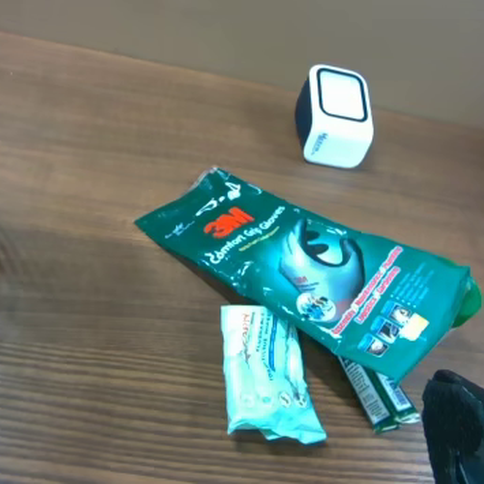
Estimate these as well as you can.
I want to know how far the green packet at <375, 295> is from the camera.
365 mm.

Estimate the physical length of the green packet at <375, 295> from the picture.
296 mm.

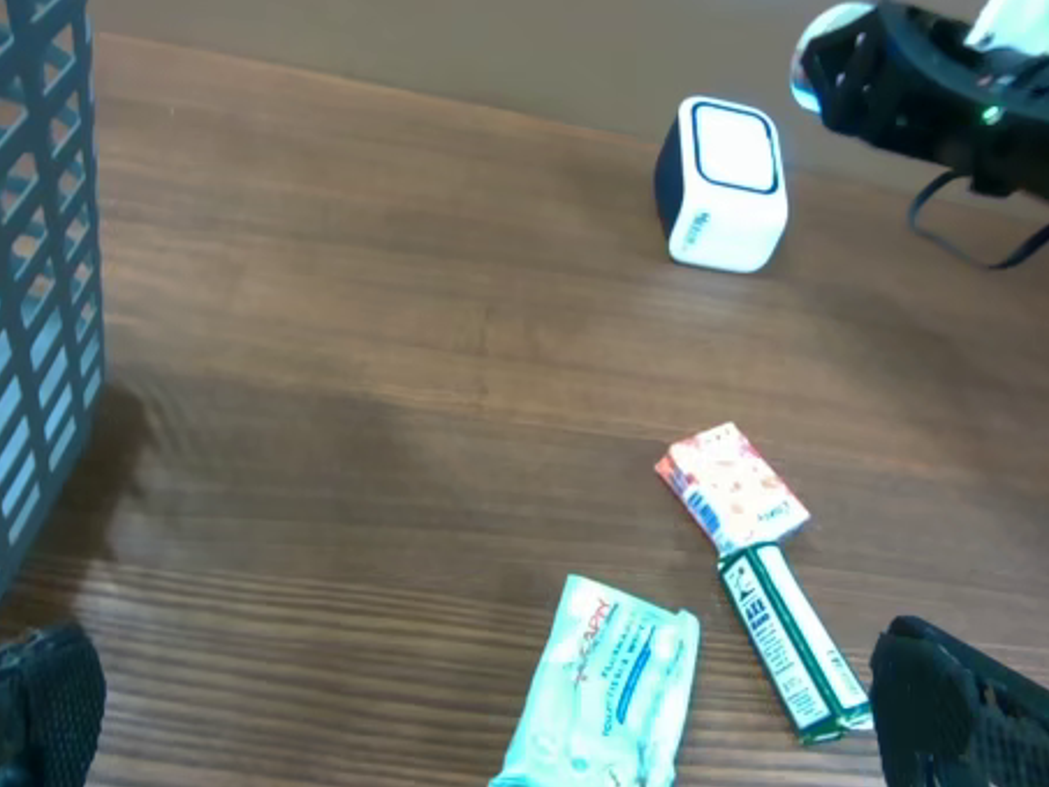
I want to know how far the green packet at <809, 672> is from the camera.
362 mm.

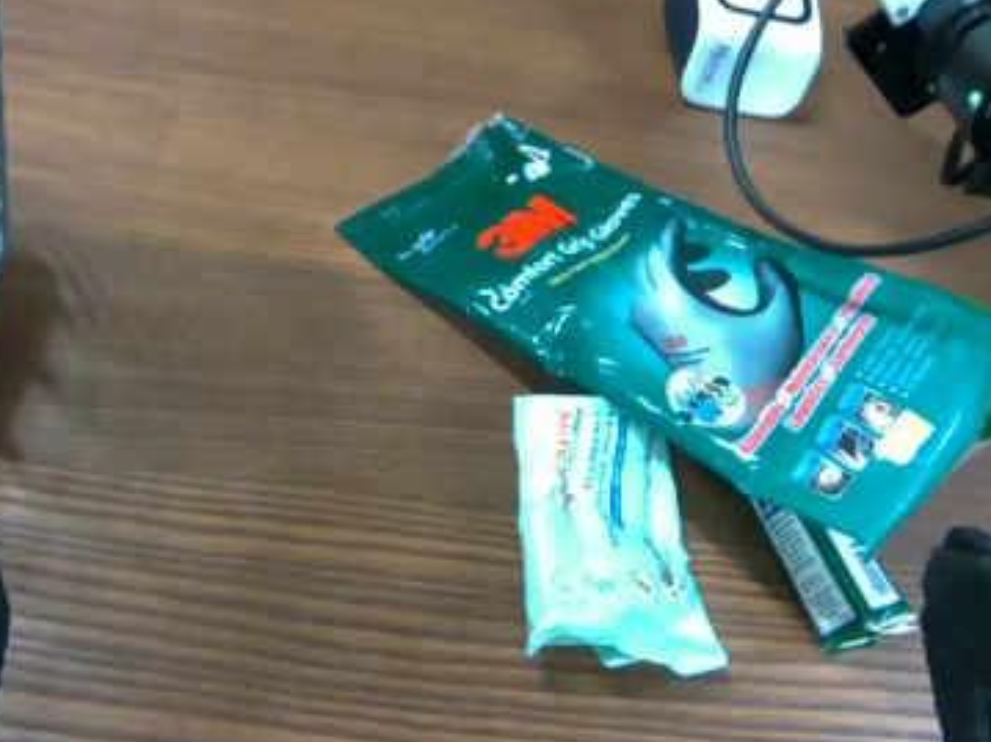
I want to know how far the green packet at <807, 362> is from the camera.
373 mm.

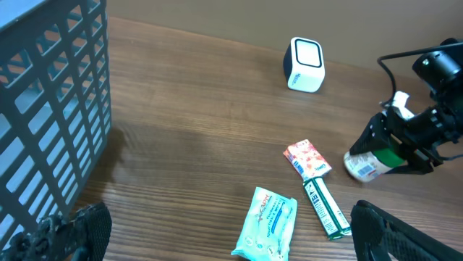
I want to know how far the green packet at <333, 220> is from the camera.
358 mm.

